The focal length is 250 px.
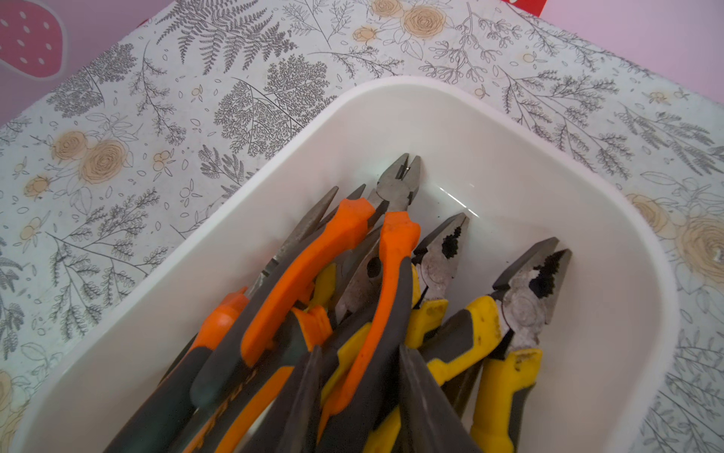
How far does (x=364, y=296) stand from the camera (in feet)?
0.36

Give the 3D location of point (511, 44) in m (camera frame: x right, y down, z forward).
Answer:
(0.135, -0.143, 0.219)

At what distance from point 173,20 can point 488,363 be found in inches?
15.07

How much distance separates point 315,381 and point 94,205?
235mm

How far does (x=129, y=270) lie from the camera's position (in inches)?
7.14

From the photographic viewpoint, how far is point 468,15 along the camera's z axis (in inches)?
9.16

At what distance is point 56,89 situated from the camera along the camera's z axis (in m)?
0.25

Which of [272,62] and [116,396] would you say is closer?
[116,396]

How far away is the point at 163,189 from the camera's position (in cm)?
20.0

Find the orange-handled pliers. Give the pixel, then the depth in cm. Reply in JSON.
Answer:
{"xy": [395, 185], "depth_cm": 14.9}

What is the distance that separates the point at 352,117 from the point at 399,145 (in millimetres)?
43

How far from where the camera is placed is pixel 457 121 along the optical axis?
13.9 cm

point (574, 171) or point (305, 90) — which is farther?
point (305, 90)

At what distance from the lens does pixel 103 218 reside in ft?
0.64

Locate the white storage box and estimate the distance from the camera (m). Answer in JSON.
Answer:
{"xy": [548, 157], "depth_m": 0.120}

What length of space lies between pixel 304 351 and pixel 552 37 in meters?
0.30

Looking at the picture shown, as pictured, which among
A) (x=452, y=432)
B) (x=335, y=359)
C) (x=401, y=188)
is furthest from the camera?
(x=401, y=188)

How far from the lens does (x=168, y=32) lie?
25.8cm

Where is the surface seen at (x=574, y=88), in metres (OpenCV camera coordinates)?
(0.173, -0.099, 0.201)
